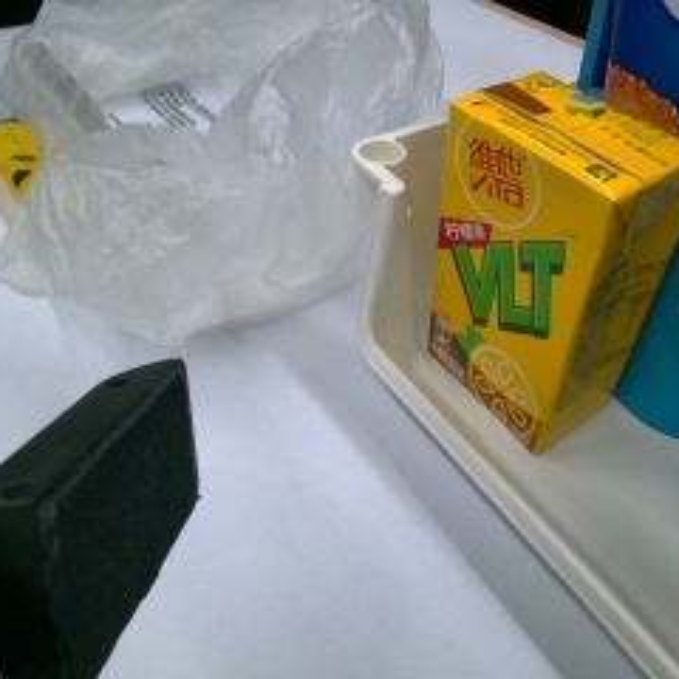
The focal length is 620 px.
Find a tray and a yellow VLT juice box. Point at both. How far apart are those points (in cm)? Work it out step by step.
Tray: at (615, 505), depth ≈ 21.0 cm
Yellow VLT juice box: at (570, 179), depth ≈ 15.6 cm
Gap across the image ≈ 10.2 cm
Depth gap = 21.0 - 15.6 = 5.4 cm
Total distance = sqrt(gap across the image^2 + depth gap^2) = sqrt(10.2^2 + 5.4^2) = 11.5 cm
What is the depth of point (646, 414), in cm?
23.0
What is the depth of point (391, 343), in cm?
23.4
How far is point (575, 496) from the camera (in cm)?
21.2
